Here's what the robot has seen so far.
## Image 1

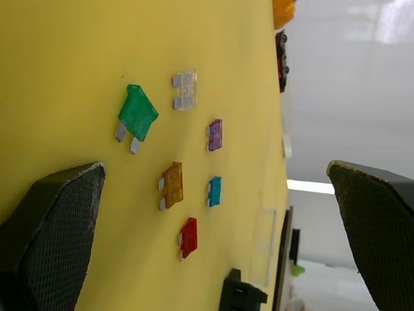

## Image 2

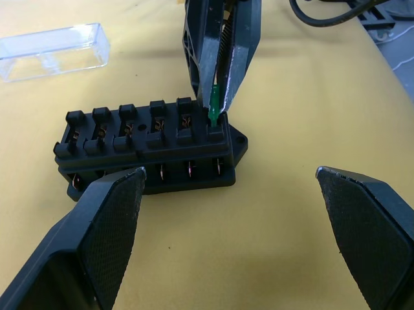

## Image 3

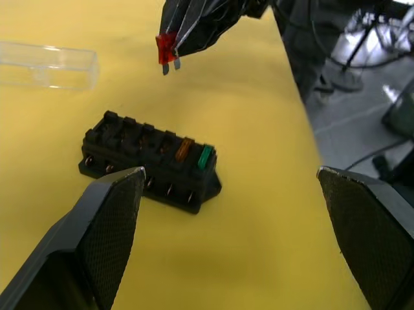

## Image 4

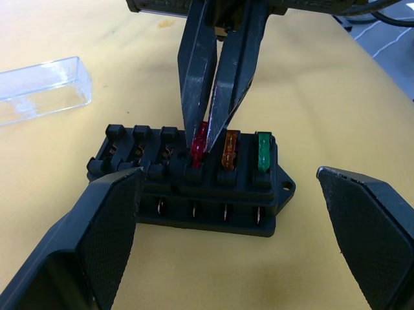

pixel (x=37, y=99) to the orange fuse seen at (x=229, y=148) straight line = 16.8 cm
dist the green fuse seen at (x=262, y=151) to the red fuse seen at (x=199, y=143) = 3.0 cm
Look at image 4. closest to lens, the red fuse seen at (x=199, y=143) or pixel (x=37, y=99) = The red fuse seen at (x=199, y=143)
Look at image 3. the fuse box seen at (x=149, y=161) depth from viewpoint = 16.6 cm
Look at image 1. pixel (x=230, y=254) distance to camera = 28.7 cm
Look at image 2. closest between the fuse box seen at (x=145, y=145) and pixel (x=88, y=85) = The fuse box seen at (x=145, y=145)
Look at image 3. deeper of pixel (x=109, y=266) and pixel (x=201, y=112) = Pixel (x=201, y=112)
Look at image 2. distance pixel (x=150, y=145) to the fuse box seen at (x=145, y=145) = 0.4 cm
